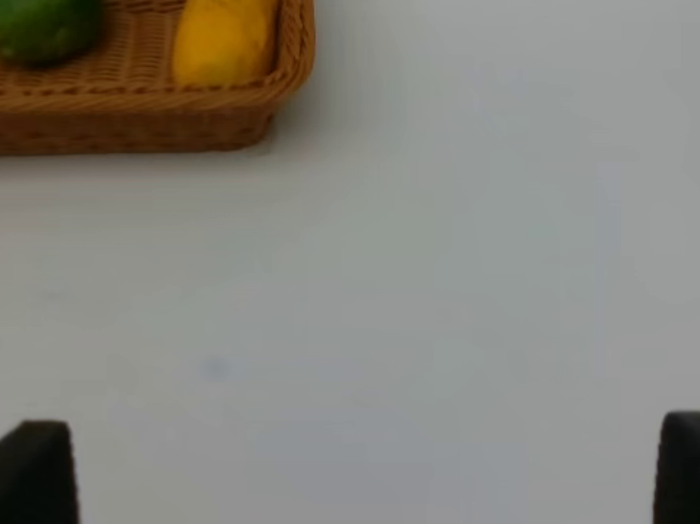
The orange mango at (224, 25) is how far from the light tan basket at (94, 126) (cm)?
10 centimeters.

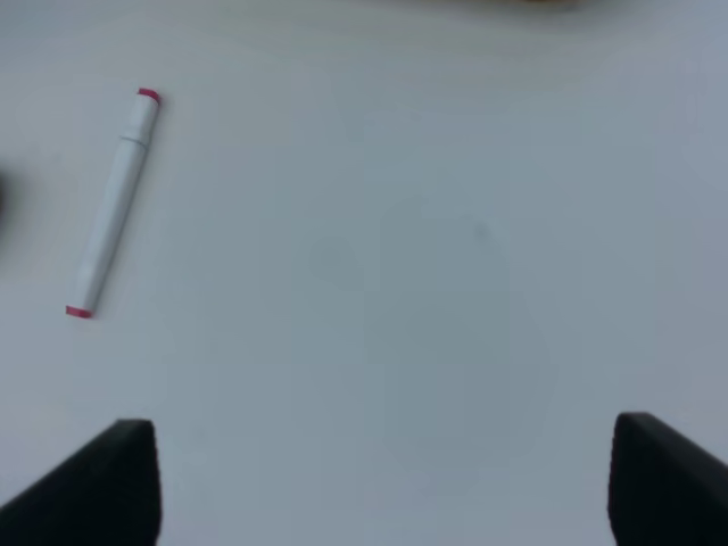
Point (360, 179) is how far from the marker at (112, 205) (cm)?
16 centimeters.

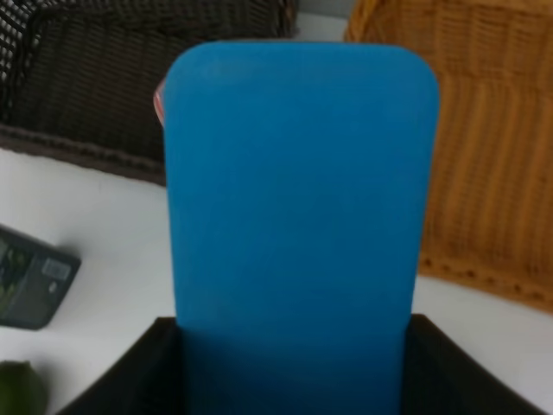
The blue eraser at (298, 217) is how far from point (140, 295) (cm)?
34 centimeters.

